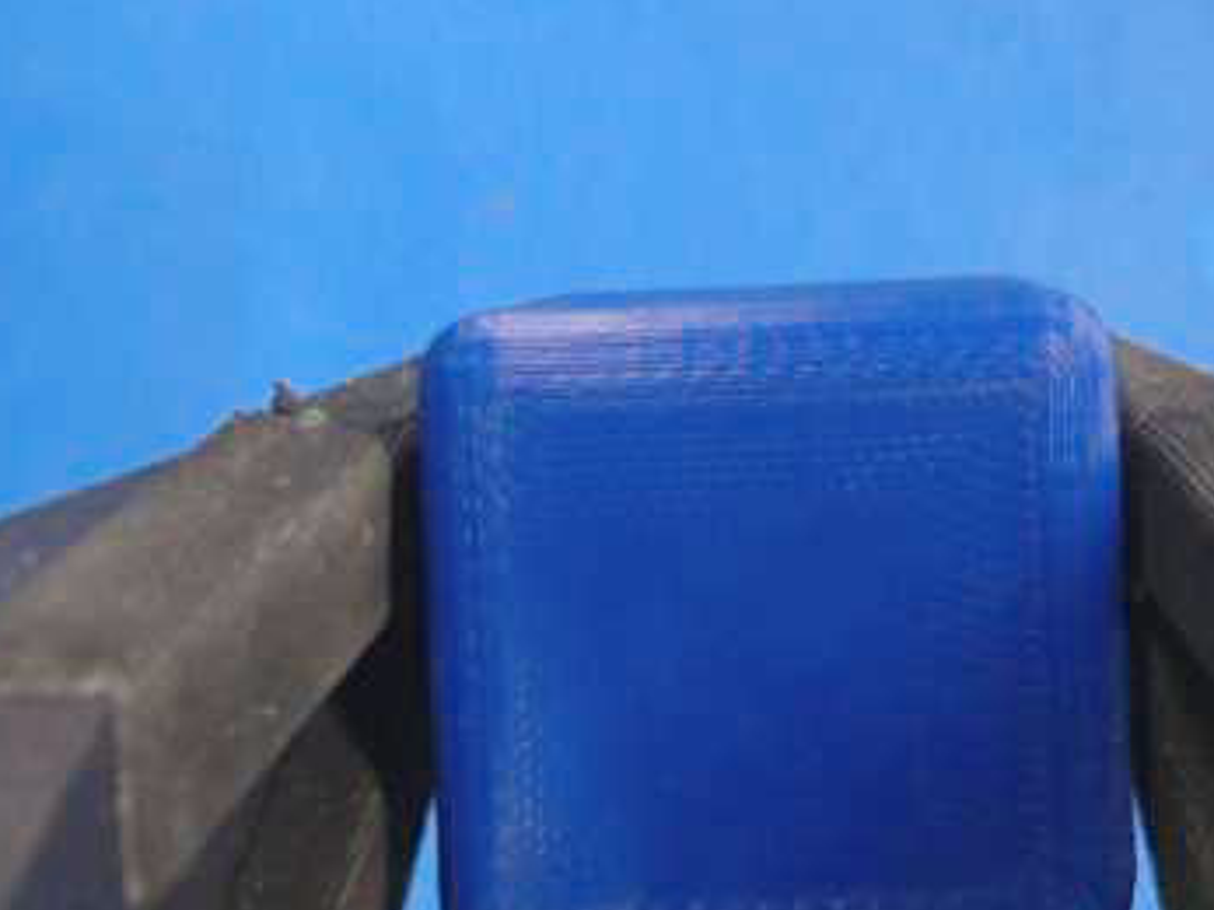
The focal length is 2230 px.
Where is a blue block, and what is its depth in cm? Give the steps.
Pixel: (781, 656)
Opposite edges: (432, 639), (1121, 614)
Size in the image = √((1121 − 432)² + (639 − 614)²) = 689 px
True size ≈ 3.9 cm
Distance = focal length × true size / size in the image = 2230 × 3.9 / 689 = 12.6 cm
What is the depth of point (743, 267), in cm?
27.3
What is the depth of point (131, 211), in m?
0.271
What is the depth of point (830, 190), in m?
0.273
